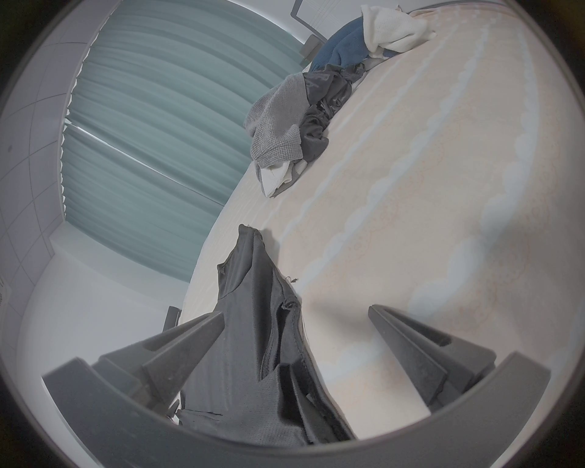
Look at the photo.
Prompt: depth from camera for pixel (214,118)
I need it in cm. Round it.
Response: about 109 cm

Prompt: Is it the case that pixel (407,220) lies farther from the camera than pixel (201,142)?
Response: no

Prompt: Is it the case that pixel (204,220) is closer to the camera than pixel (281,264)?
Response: no

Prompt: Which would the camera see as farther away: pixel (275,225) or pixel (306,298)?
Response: pixel (275,225)

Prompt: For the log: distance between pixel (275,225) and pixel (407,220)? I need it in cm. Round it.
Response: about 18 cm

